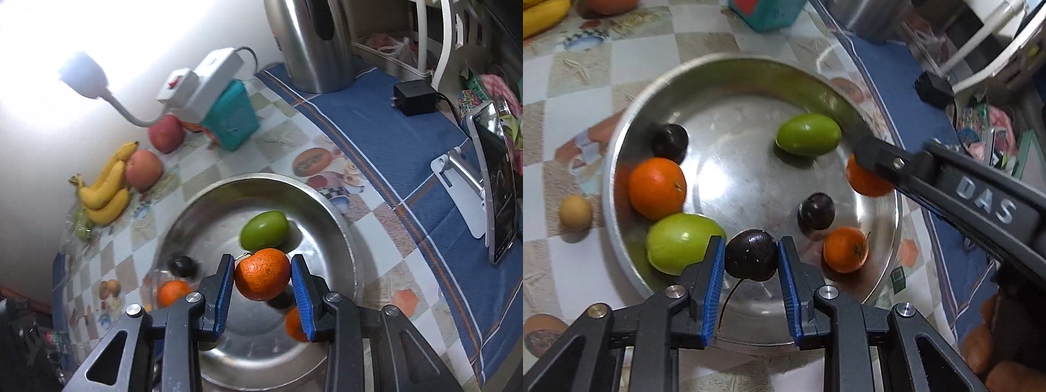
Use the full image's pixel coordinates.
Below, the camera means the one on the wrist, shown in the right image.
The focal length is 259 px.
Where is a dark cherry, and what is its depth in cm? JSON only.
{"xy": [751, 255], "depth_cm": 11.2}
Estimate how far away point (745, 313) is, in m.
0.163
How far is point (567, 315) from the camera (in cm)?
13.1
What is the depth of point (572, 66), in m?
0.192
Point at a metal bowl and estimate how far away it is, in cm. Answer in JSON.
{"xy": [832, 97], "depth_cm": 22.8}
